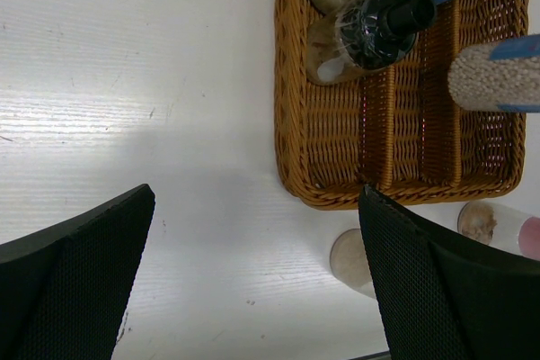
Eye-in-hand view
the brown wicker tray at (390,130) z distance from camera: 33.8cm
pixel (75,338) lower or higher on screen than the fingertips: lower
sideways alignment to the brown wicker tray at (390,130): right 12.2cm
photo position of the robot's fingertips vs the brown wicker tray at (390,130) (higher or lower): lower
